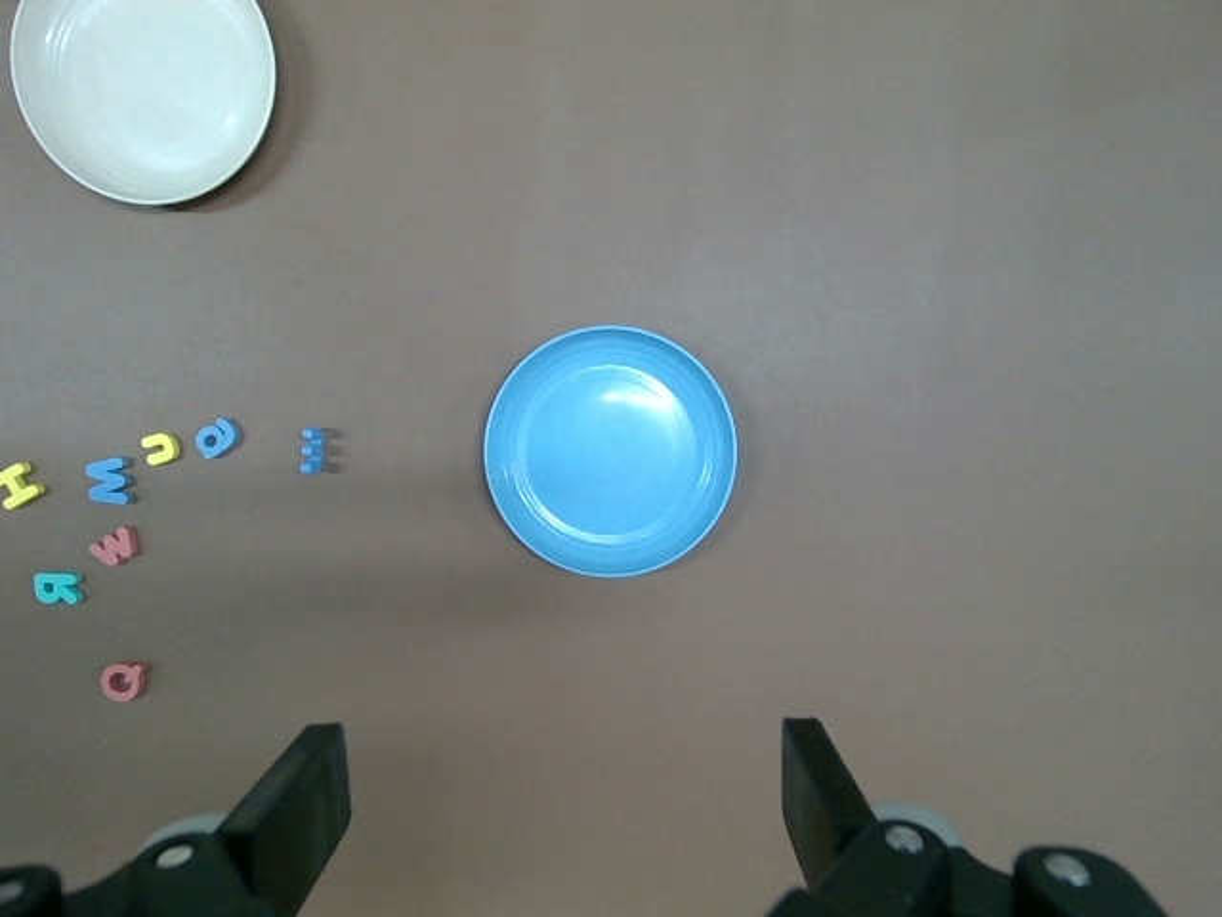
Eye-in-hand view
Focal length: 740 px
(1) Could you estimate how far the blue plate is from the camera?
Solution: approximately 0.596 meters
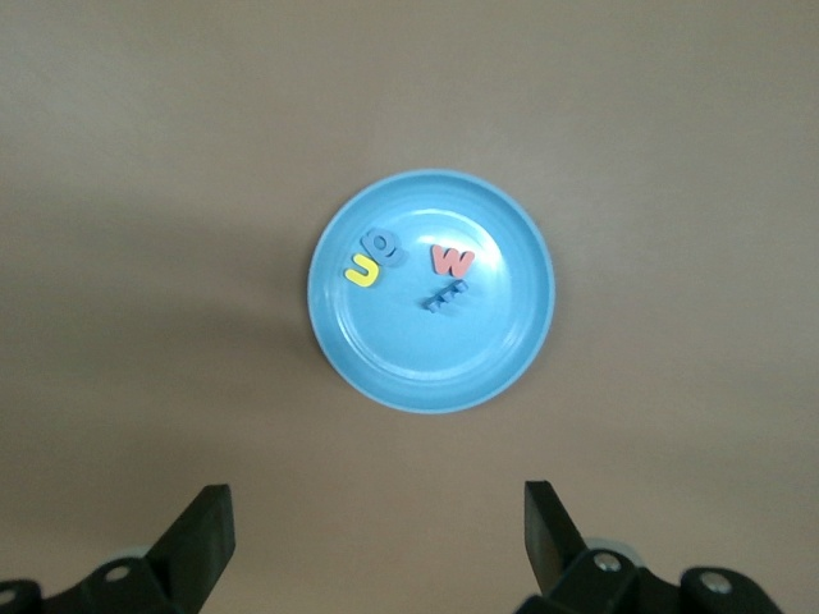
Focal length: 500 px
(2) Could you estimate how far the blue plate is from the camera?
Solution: approximately 0.427 meters
